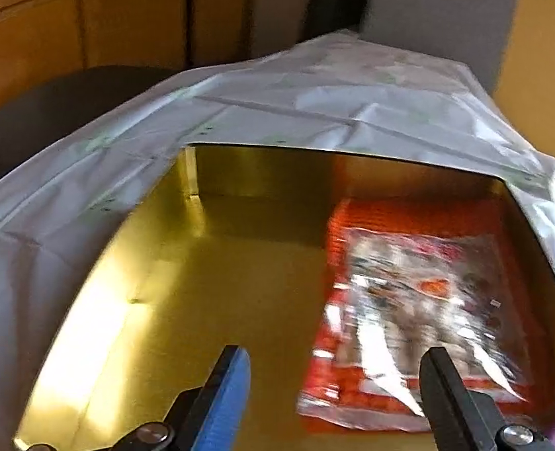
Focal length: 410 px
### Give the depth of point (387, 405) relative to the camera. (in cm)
17.5

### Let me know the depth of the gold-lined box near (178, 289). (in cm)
26.8

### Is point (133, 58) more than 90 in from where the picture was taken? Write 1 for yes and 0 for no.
0

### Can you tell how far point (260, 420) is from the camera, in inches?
7.7

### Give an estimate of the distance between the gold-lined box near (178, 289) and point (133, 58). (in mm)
855

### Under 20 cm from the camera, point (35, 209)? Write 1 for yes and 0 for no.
0

